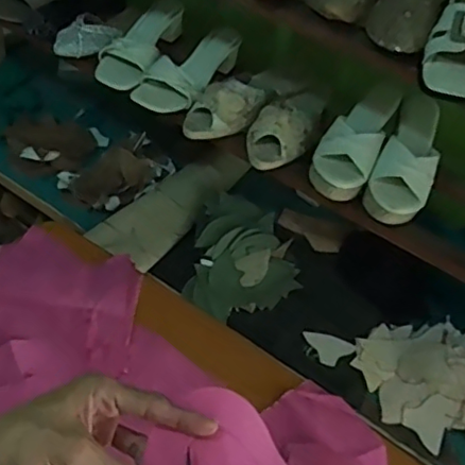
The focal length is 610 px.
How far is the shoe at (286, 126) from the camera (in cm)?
96.8
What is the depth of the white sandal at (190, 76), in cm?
103.8
